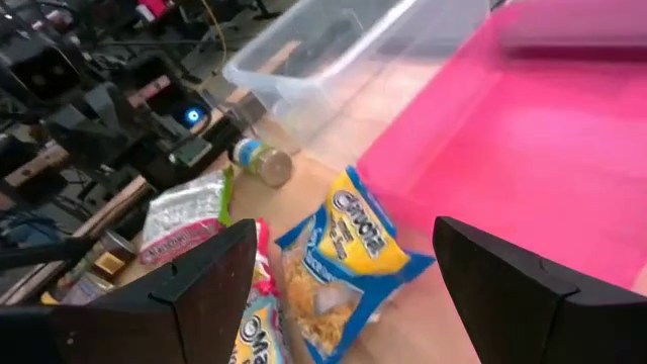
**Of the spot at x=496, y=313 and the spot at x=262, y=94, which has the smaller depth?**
The nearer one is the spot at x=496, y=313.

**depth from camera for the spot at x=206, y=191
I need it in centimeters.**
About 43.3 centimeters.

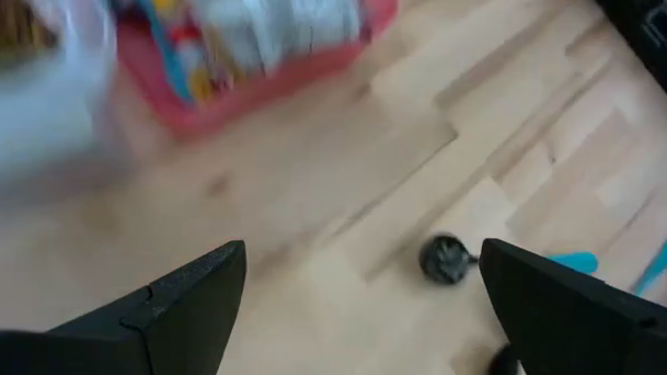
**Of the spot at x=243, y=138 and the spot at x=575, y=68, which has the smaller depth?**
The nearer one is the spot at x=243, y=138.

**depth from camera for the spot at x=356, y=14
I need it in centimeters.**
About 20.7 centimeters.

